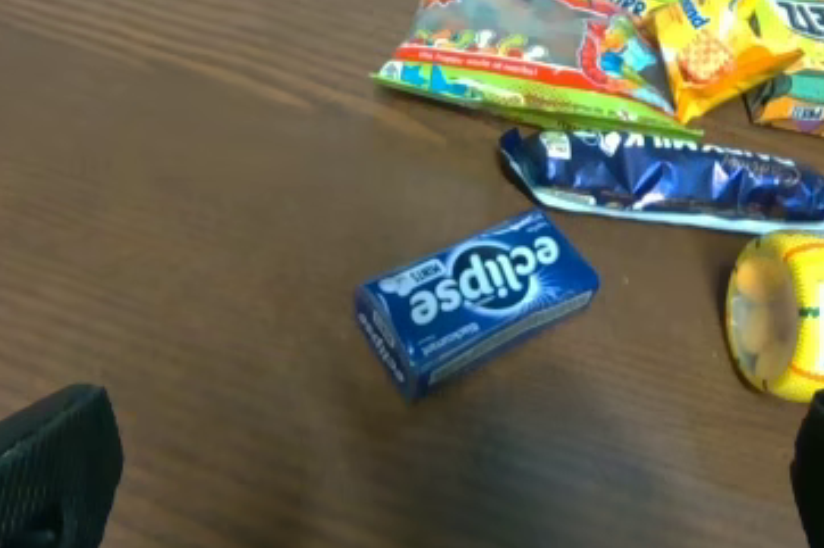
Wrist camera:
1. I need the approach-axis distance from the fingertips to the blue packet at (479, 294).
5.2 inches
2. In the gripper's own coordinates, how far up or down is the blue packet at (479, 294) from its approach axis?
down 3.0 inches
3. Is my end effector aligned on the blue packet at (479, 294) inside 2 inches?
no
